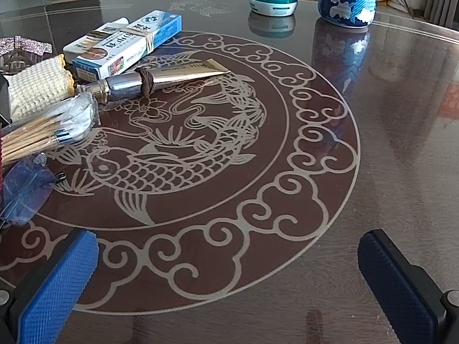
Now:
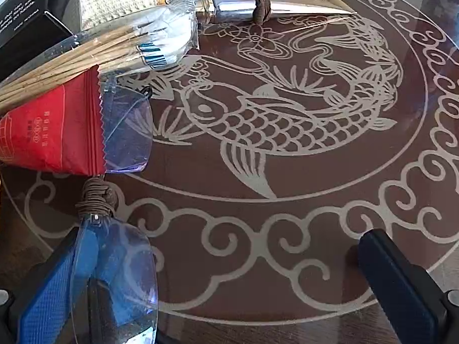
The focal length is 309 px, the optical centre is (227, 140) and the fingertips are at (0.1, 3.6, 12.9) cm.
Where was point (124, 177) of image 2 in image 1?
[49, 223]
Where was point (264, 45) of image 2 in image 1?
[150, 113]
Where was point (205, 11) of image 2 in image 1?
[102, 92]
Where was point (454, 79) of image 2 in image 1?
[318, 109]
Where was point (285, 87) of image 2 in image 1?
[163, 143]
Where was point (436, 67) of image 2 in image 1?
[301, 103]
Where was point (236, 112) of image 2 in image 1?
[125, 167]
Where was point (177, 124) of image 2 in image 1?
[84, 181]
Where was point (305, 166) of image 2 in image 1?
[176, 199]
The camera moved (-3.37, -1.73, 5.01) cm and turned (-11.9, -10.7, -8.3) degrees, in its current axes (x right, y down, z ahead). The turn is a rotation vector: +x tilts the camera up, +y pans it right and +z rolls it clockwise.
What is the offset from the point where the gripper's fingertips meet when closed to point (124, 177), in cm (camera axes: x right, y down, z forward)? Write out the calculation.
Same point in image 1: (49, 223)
Lens distortion: too large to triangulate
Depth ≈ 13.7 cm
Right of the camera ≈ -4.8 cm
Down from the camera ≈ 1.8 cm
From the fingertips = (right, down, depth) − fingertips = (-4.8, 1.8, 13.7) − (0.1, 3.6, 12.9) = (-4.9, -1.8, 0.8) cm
Between the fingers? maybe
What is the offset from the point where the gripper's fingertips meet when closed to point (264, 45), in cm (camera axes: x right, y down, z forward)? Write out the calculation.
Same point in image 1: (150, 113)
Lens distortion: too large to triangulate
Depth ≈ 19.3 cm
Right of the camera ≈ 2.4 cm
Down from the camera ≈ -6.2 cm
From the fingertips = (right, down, depth) − fingertips = (2.4, -6.2, 19.3) − (0.1, 3.6, 12.9) = (2.3, -9.8, 6.4) cm
Between the fingers? no
